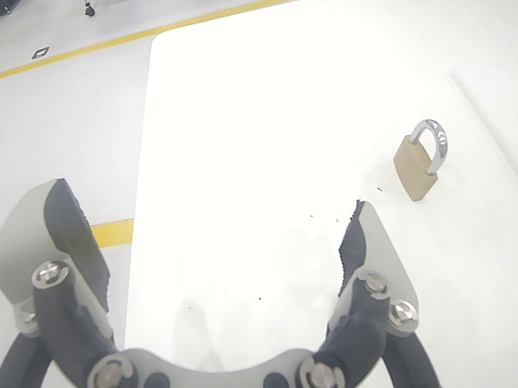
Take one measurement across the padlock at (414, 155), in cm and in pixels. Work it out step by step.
True size ≈ 3.5 cm
Edge pixels: (398, 147), (439, 168)
Size in pixels = √((439 - 398)² + (168 - 147)²) = 46 px
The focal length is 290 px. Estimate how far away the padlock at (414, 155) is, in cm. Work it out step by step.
Depth = focal length · true size / size in pixels = 290 · 3.5 / 46 = 22.1 cm
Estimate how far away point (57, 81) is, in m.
1.78
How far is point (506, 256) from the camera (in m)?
0.20
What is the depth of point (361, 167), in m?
0.25
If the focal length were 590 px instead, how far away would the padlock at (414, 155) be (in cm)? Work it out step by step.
Depth = focal length · true size / size in pixels = 590 · 3.5 / 46 = 44.9 cm
